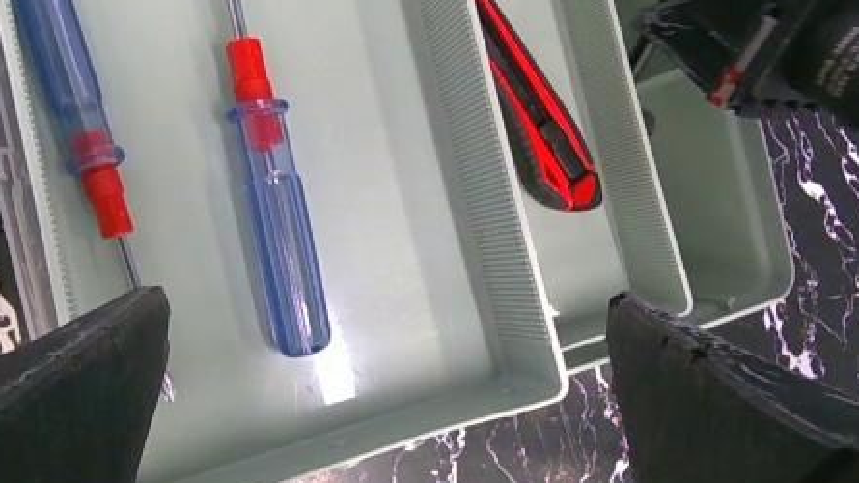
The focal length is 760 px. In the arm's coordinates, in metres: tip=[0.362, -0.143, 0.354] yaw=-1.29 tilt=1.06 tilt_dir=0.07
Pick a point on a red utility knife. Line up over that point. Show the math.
Red utility knife: at (551, 153)
Where the gripper would land: (250, 315)
Error right in the picture ≈ 0.162 m
Error up in the picture ≈ 0.088 m
Picture right, in the arm's axes = (cos(yaw), sin(yaw)) = (cos(-1.29), sin(-1.29)) = (0.277, -0.961)
Picture up, in the arm's axes = (-sin(yaw), cos(yaw)) = (0.961, 0.277)
Move = error right × picture right + error up × picture up = 0.162 × (0.277, -0.961) + 0.088 × (0.961, 0.277) = (0.129, -0.131) m
Target = tip + move = (0.362, -0.143) + (0.129, -0.131) = (0.491, -0.274) m
Distance to move = √(0.129² + (-0.131)²) = 0.184 m
Already lined up (within 0.02 m)? 0.184 ≥ 0.02, so no
